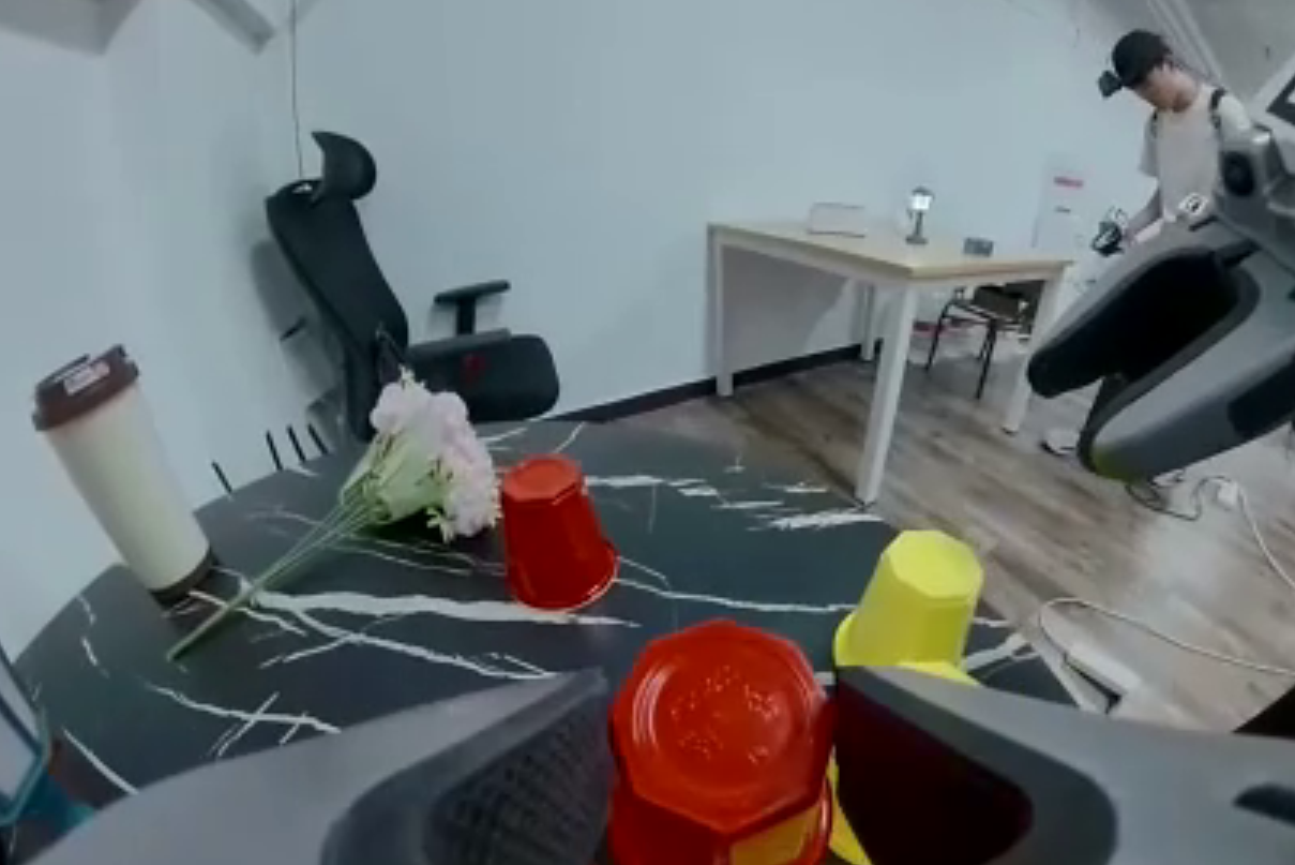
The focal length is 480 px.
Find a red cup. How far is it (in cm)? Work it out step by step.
Pixel: (563, 564)
Opposite edges: (507, 537), (600, 529)
Size in the image = sqrt((600 - 507)^2 + (537 - 529)^2) = 93 px
Actual size: about 5.5 cm
Depth = focal length * actual size / size in the image = 480 * 5.5 / 93 = 28.4 cm
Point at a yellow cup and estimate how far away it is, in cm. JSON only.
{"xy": [914, 615], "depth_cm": 20.5}
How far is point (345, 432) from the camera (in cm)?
116.6
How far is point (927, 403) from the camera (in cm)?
215.7
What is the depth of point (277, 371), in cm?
89.6
